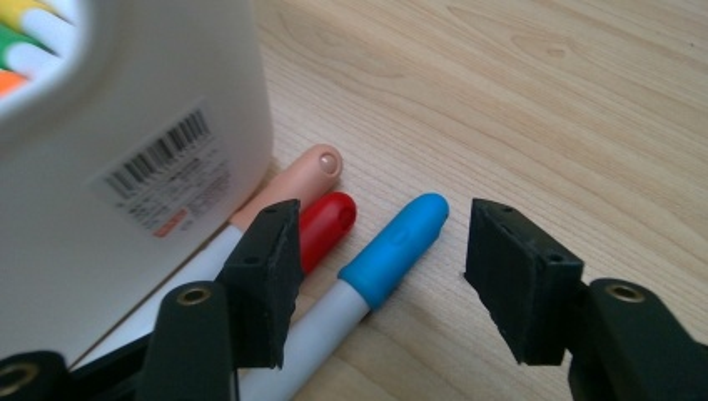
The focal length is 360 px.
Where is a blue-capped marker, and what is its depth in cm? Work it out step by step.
Pixel: (373, 276)
Edge pixels: (331, 288), (362, 316)
Size in pixels = √((362 - 331)² + (316 - 288)²) = 42 px
Physical size ≈ 1.3 cm
Depth = focal length × physical size / size in pixels = 360 × 1.3 / 42 = 11.1 cm
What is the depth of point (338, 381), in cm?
11.5
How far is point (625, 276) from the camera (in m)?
0.134
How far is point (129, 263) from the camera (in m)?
0.092
